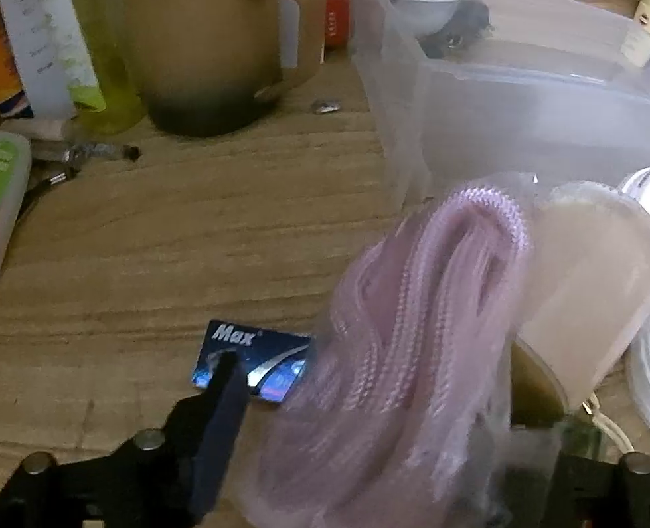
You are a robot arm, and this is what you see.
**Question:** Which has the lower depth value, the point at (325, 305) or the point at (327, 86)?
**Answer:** the point at (325, 305)

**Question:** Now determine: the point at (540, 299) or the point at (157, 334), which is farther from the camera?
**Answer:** the point at (157, 334)

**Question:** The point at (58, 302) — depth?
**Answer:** 16.1cm

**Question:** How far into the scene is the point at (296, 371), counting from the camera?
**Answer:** 13.8cm

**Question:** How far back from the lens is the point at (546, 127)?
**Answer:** 15.7cm

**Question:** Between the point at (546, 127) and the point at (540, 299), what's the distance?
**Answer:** 9.8cm

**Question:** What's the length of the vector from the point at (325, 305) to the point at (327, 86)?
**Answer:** 16.4cm

